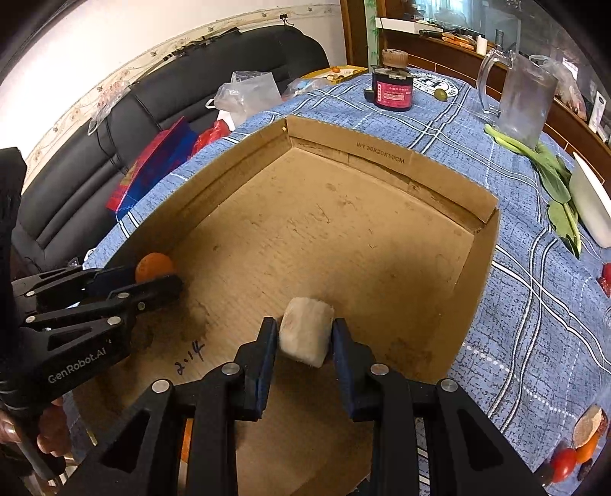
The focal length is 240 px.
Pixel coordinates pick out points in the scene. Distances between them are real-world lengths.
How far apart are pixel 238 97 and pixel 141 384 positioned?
657mm

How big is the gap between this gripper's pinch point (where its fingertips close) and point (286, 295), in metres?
0.024

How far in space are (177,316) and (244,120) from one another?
60.5 centimetres

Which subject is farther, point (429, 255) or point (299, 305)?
point (429, 255)

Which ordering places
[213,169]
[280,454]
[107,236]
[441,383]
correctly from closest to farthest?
1. [441,383]
2. [280,454]
3. [213,169]
4. [107,236]

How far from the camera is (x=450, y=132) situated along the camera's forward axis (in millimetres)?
216

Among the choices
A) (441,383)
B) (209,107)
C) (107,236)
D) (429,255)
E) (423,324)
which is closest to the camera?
(441,383)

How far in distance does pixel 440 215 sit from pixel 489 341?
0.332ft

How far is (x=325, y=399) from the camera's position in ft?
0.363

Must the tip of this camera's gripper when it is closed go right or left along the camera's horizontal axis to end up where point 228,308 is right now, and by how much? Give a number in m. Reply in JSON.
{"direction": "left", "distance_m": 0.048}

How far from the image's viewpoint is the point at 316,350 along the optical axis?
0.104 meters

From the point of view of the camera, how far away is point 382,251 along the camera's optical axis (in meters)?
0.150

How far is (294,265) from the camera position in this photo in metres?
0.153

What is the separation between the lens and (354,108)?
25.5 centimetres

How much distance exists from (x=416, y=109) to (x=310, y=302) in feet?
1.049

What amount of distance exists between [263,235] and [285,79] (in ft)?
3.464

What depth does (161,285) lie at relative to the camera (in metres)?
0.130

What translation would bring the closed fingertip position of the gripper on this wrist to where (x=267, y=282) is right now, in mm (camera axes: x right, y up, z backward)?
(-23, 24, -20)

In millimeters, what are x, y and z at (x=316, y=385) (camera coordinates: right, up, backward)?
(8, -66, -115)

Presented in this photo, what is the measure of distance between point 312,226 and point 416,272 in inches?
3.11

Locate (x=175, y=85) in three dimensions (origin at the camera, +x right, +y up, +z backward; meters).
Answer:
(-0.501, 0.706, -0.628)

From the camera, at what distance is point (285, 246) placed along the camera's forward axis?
16.1cm

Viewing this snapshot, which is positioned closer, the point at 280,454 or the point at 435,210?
the point at 280,454

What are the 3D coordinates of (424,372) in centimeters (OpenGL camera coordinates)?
(6.1, -5.5, -9.6)

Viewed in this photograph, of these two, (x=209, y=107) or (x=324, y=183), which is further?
(x=209, y=107)

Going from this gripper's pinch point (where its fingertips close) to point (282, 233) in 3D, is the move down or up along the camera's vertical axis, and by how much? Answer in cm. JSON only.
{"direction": "up", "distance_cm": 5.8}

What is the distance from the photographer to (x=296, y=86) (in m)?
0.724
